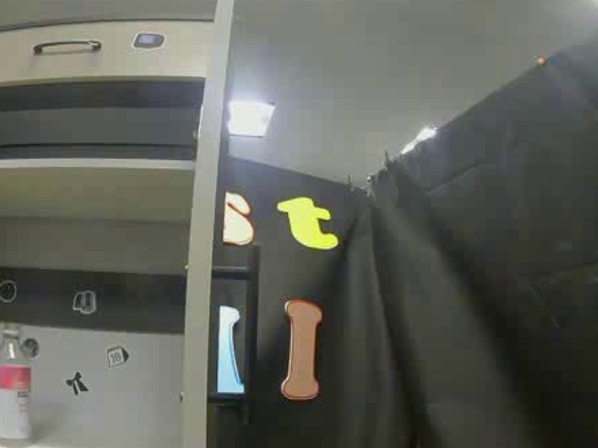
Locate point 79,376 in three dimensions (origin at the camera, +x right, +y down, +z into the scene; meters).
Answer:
(-0.421, 0.324, 0.709)

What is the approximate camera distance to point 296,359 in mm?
1100

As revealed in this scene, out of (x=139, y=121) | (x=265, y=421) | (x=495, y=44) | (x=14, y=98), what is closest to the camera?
(x=14, y=98)

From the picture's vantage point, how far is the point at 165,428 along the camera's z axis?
28.53 inches

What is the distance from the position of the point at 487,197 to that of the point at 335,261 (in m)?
0.527

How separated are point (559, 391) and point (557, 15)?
1880mm

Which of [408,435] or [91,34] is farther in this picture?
[408,435]

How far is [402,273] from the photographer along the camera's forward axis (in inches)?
51.11

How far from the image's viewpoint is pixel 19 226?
768 millimetres

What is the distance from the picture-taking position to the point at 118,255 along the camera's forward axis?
2.653 ft

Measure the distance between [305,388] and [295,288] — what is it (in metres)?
0.319

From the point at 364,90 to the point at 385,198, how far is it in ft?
2.939

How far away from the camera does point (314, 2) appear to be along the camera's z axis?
5.560ft

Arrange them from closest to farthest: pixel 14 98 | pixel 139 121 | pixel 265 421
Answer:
pixel 14 98 < pixel 139 121 < pixel 265 421

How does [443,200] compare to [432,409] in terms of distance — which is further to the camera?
[443,200]

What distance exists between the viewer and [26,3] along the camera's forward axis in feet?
4.827

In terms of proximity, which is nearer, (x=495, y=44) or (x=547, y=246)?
(x=547, y=246)

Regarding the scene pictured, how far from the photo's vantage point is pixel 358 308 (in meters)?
1.308

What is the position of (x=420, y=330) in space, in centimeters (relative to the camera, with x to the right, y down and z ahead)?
(34.9, 33.2, 116.3)

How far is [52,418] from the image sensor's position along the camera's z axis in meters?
0.660

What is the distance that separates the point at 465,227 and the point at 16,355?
109.4 centimetres

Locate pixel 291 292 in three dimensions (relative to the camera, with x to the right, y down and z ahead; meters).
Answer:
(-0.020, 0.215, 1.192)

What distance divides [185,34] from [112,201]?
0.363 meters
